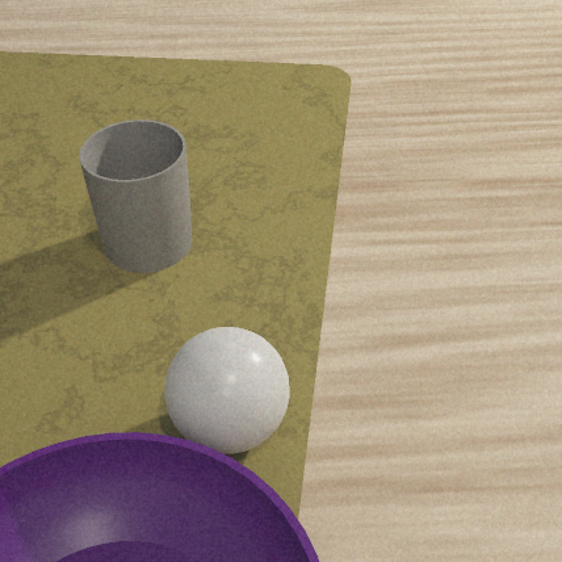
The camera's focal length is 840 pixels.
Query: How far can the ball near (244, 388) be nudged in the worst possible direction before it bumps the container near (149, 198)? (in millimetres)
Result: 62 mm
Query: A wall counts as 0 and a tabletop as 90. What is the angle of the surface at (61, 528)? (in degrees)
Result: 51 degrees
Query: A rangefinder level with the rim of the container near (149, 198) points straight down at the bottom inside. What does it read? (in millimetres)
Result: 42 mm
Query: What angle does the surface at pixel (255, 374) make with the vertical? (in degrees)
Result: 53 degrees
